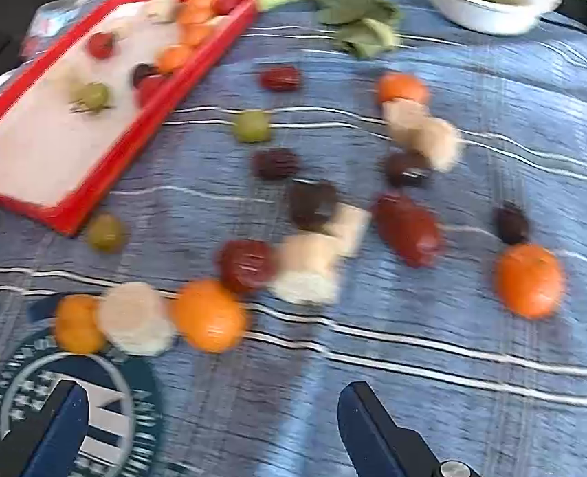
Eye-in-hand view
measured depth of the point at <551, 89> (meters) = 0.291
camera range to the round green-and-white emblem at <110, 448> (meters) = 0.177
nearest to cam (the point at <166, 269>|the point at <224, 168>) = point at <166, 269>
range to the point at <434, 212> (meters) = 0.239
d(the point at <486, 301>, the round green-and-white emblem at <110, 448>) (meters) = 0.207
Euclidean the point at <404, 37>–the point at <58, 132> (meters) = 0.319
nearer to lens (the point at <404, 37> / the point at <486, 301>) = point at <486, 301>
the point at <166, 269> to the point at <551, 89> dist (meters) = 0.331
